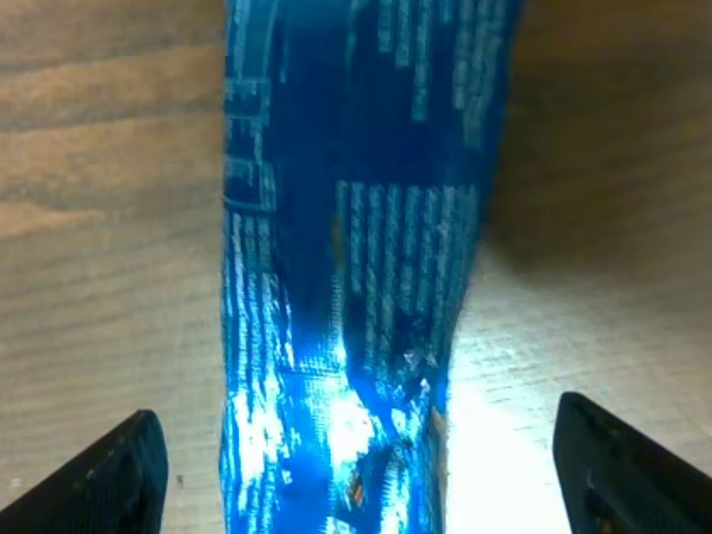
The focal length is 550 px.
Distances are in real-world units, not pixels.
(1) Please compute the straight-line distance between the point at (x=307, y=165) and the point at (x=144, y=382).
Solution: 0.086 m.
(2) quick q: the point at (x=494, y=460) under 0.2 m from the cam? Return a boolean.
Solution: True
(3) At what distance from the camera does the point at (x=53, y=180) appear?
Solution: 0.134 m.
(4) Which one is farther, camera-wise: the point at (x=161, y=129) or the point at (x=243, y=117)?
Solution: The point at (x=161, y=129).
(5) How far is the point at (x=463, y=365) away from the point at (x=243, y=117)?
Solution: 0.076 m.
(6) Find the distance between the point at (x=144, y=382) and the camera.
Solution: 0.143 m.
